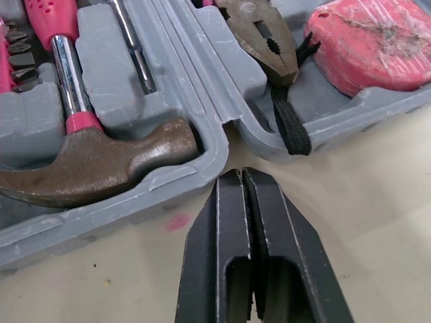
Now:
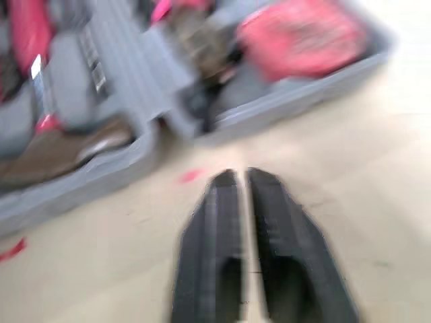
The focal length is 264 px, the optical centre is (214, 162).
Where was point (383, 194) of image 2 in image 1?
out of view
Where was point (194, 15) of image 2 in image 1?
out of view
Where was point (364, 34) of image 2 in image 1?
out of view
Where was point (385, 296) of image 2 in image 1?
out of view
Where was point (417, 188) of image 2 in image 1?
out of view
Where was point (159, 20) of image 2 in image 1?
out of view
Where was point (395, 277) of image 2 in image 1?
out of view
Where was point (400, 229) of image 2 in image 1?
out of view
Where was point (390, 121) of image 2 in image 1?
out of view
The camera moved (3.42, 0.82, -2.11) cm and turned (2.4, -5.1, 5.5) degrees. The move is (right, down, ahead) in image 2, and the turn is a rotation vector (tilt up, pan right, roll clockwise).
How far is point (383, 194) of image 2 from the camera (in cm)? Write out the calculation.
Match in image 1: out of view, so can't triangulate
Depth ≈ 11.1 cm
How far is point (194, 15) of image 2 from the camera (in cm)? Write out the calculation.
Match in image 1: out of view, so can't triangulate
Depth ≈ 15.2 cm
